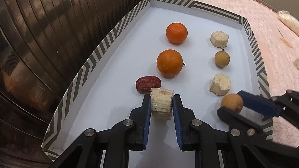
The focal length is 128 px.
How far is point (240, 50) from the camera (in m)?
0.204
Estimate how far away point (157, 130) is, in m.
0.122
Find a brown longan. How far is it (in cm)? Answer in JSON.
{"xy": [221, 58], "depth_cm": 16.3}
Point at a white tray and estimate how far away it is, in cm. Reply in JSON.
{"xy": [113, 36], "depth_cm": 16.6}
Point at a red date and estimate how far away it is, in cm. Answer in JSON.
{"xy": [147, 84], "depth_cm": 13.8}
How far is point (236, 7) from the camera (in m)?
0.340
